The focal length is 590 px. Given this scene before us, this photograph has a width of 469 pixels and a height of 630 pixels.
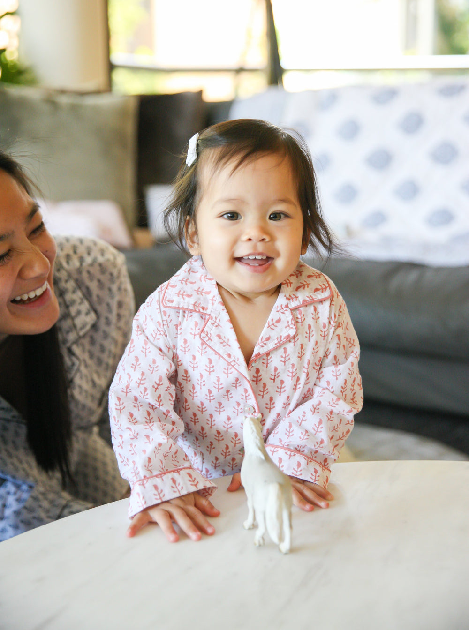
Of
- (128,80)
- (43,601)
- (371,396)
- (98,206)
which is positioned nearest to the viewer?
(43,601)

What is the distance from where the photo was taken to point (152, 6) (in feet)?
12.1

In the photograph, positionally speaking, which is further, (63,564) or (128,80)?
(128,80)

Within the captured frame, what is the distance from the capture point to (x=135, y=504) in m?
0.65

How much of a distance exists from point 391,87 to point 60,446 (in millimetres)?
1970

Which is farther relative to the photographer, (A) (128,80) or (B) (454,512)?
(A) (128,80)

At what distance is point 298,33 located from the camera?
366 cm

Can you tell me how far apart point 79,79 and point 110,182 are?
1.26 m

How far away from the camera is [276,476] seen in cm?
54

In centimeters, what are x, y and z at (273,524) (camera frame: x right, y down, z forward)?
(4, 19, 54)

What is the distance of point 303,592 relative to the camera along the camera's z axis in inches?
20.6

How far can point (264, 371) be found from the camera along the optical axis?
83 centimetres

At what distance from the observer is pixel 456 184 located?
2186mm

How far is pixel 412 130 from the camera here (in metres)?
2.28

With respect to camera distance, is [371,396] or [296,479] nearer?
[296,479]

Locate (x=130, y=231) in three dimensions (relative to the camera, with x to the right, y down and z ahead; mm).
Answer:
(-437, -351, 2480)

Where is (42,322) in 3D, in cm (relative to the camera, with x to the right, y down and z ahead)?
(-31, 1, 97)

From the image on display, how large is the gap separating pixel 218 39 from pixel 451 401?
2.92 meters

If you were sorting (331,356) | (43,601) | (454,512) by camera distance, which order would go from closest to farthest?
(43,601)
(454,512)
(331,356)

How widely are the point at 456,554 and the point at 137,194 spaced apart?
237cm

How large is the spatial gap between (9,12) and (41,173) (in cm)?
131

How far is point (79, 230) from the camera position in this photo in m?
2.18

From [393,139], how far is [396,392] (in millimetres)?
1027
